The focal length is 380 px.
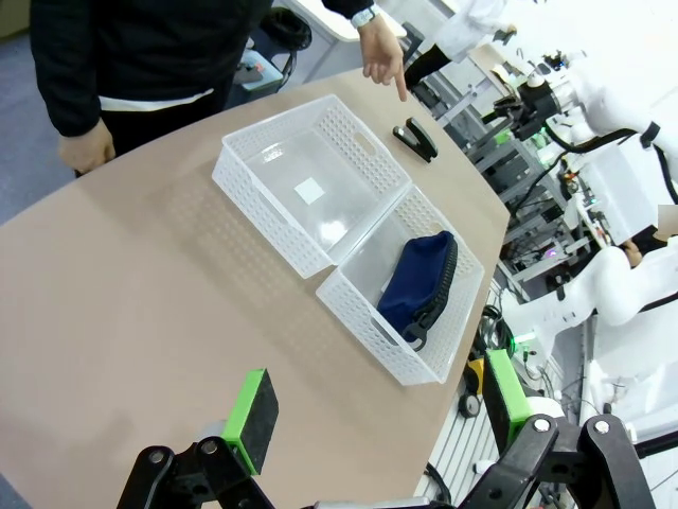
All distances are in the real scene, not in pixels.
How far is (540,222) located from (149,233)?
8.595 feet

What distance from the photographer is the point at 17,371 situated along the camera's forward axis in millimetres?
260

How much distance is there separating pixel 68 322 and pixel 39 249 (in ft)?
0.289

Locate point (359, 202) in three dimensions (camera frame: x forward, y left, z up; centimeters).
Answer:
(66.5, -3.4, 10.2)

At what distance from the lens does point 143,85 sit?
0.524 m

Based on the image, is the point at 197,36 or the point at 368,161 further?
the point at 368,161

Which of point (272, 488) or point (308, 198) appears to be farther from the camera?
point (308, 198)

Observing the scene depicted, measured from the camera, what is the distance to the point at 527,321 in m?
0.955

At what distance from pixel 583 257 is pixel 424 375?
9.777 ft

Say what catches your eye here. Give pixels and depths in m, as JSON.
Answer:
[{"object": "pouch", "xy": [418, 280], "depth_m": 0.573}]

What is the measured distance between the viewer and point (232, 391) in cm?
39.3

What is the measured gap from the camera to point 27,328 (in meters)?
0.283

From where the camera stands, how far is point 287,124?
1.882ft

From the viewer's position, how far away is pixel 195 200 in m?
0.471

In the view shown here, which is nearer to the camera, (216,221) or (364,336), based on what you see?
(216,221)

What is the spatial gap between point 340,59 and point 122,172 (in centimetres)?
283.9

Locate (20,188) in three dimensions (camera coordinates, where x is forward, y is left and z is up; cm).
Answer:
(107.6, 121.1, 27.4)

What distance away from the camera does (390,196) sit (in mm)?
644
